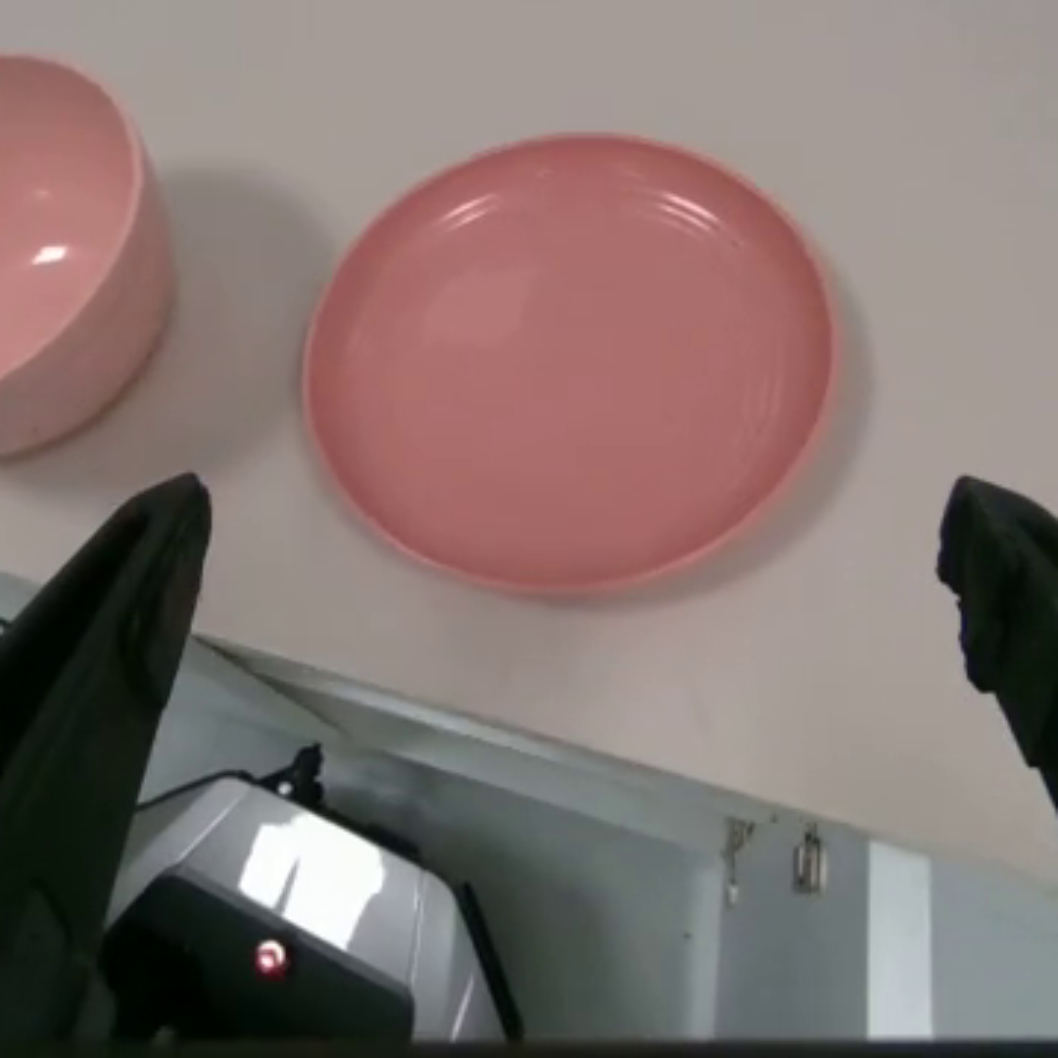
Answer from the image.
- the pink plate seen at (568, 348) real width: 6.5 inches
